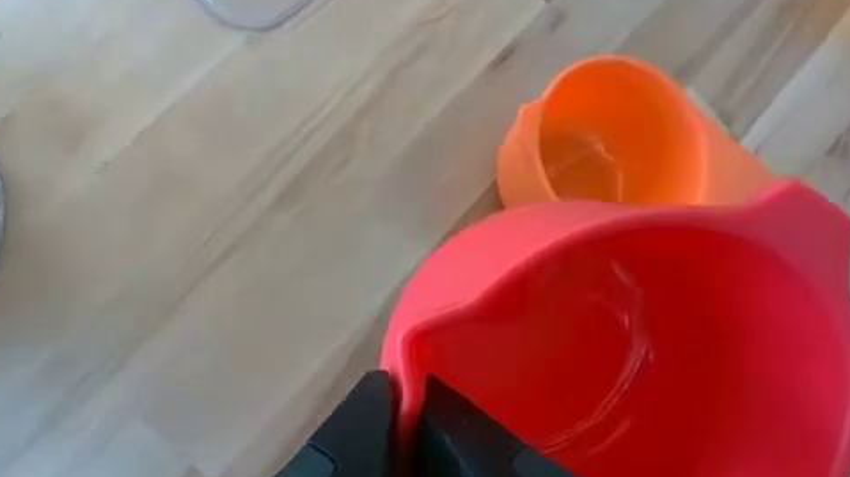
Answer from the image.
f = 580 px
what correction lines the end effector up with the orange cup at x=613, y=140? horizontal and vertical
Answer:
Right: 12.2 cm, up: 3.2 cm
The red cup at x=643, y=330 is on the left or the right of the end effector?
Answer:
Right
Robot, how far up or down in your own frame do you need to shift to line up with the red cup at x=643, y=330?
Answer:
Up: 0.2 cm
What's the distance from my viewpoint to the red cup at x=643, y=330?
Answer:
13.6 cm
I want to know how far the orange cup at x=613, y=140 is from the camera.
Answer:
28.8 cm
